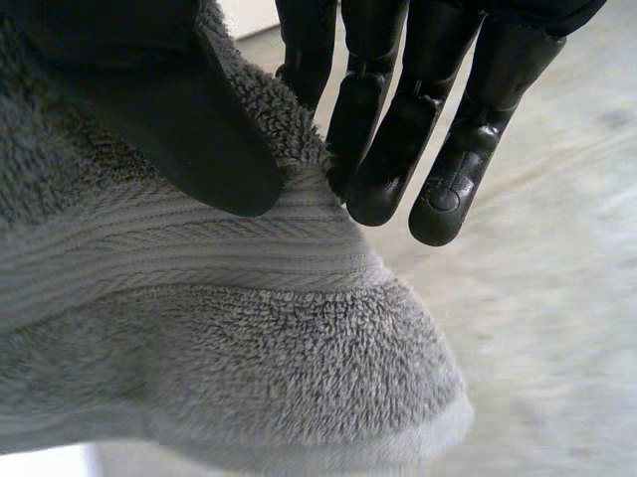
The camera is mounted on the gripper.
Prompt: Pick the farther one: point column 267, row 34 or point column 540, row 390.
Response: point column 267, row 34

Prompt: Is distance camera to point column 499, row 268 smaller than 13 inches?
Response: Nope

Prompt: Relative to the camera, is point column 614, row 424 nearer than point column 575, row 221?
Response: Yep

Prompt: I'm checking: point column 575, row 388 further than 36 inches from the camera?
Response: Nope

